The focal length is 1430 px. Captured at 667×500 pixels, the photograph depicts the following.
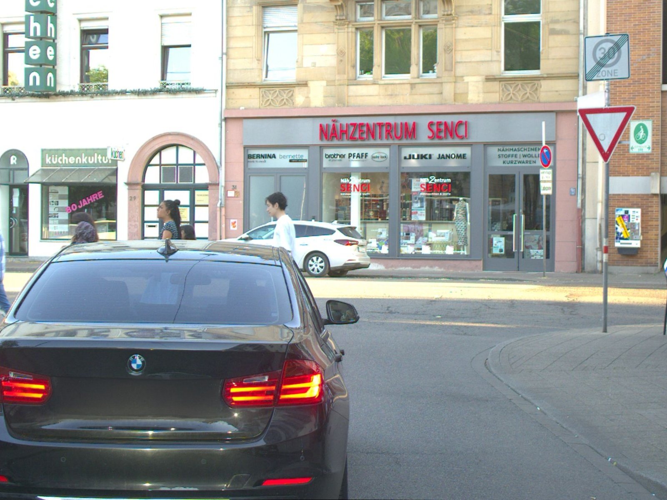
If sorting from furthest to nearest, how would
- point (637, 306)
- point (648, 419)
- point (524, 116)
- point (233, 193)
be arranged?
point (233, 193) → point (524, 116) → point (637, 306) → point (648, 419)

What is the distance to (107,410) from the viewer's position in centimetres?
582

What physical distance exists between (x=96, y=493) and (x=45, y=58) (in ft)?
129

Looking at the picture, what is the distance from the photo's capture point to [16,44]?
45371 millimetres

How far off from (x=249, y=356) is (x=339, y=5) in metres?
36.2

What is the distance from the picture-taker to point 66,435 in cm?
584

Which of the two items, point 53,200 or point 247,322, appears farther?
point 53,200

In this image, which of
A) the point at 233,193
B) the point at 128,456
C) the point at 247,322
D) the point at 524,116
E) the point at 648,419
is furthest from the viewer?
the point at 233,193

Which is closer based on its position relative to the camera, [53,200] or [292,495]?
[292,495]

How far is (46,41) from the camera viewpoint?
147 feet

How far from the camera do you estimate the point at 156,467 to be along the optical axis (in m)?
5.77

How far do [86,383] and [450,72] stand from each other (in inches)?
1386

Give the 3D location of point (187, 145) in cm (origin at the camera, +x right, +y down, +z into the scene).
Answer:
(-443, -315, 4333)

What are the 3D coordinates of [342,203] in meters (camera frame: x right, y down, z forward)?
(0.28, -1.41, 42.99)

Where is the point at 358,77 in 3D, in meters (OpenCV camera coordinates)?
(0.72, -4.92, 41.08)

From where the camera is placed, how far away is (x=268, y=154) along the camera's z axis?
42199 millimetres

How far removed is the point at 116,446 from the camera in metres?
5.82

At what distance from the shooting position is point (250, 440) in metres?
5.82

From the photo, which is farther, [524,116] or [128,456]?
[524,116]

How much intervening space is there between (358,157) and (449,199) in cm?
353

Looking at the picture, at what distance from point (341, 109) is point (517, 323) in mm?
20813

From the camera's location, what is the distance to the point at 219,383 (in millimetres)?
5820

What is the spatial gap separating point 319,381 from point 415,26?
35.5 metres
